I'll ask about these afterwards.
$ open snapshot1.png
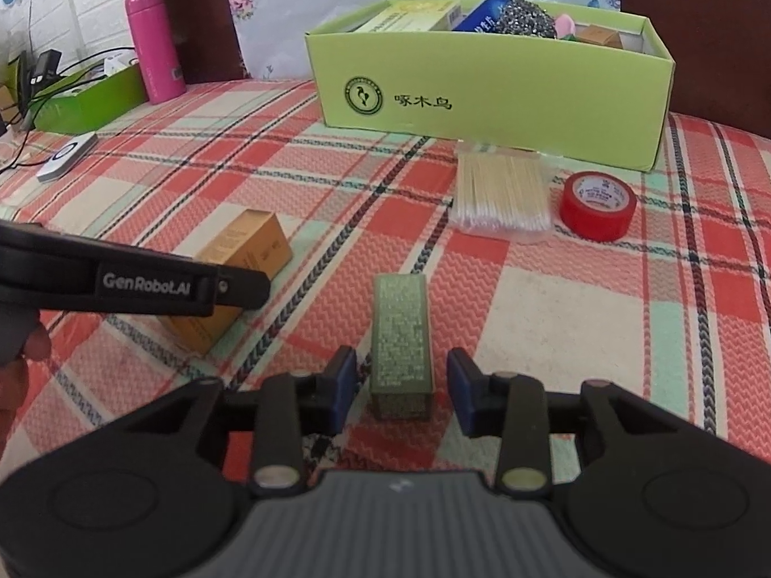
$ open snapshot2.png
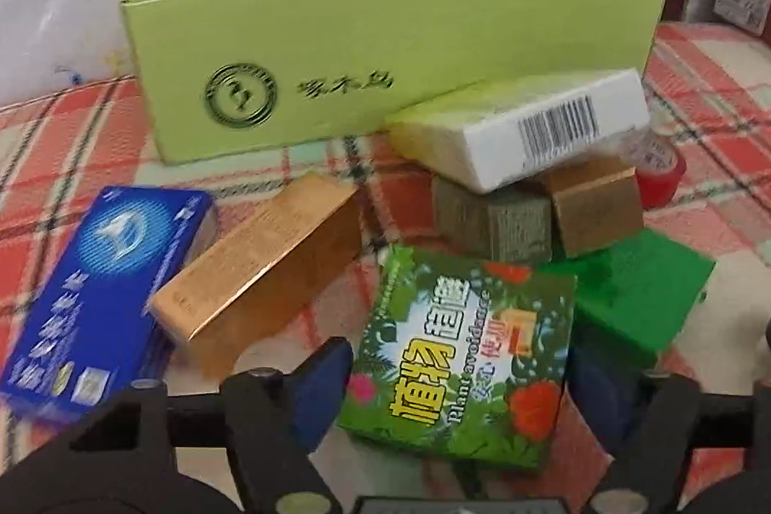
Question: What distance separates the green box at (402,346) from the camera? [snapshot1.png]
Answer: 15.4 centimetres

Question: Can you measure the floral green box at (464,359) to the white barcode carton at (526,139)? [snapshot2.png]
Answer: 6.7 centimetres

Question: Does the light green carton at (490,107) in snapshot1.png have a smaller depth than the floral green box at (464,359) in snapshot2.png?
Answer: no

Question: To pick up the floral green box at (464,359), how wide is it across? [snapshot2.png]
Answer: 5.6 centimetres

